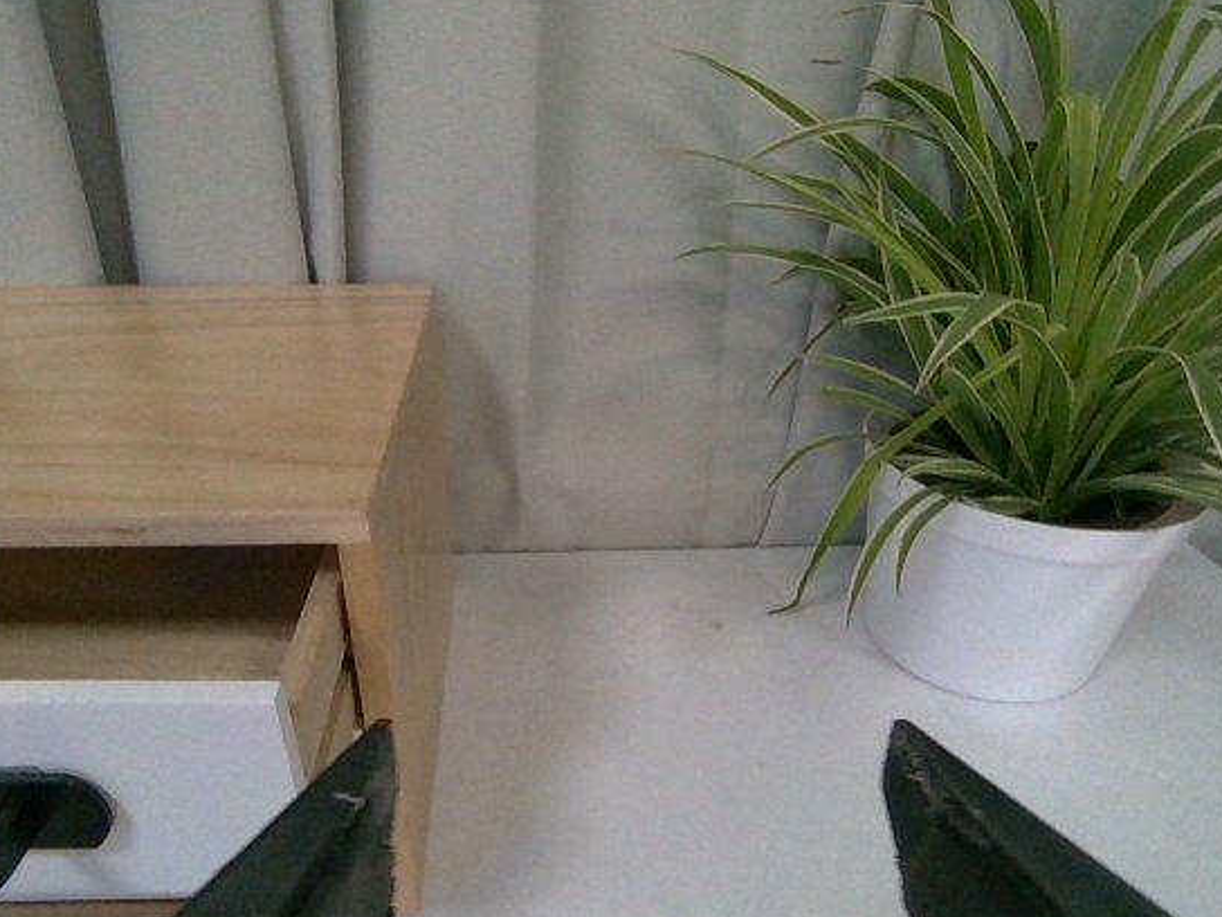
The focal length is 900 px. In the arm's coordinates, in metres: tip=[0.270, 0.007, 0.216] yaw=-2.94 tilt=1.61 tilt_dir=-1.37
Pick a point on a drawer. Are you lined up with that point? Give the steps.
Drawer: at (59, 758)
Spot straight below the gripper: below the picture
Gap right in the picture ≈ -0.142 m
Gap up in the picture ≈ 0.108 m
Picture right, in the arm's axes = (cos(yaw), sin(yaw)) = (cos(-2.94), sin(-2.94)) = (-0.980, -0.200)
Picture up, in the arm's axes = (-sin(yaw), cos(yaw)) = (0.200, -0.980)
Move = gap right × picture right + gap up × picture up = -0.142 × (-0.980, -0.200) + 0.108 × (0.200, -0.980) = (0.161, -0.077) m
Goal = tip + move = (0.270, 0.007) + (0.161, -0.077) = (0.431, -0.070) m
Distance to move = √(0.161² + (-0.077)²) = 0.178 m
Lined up (within 0.02 m)? 0.178 ≥ 0.02, so no
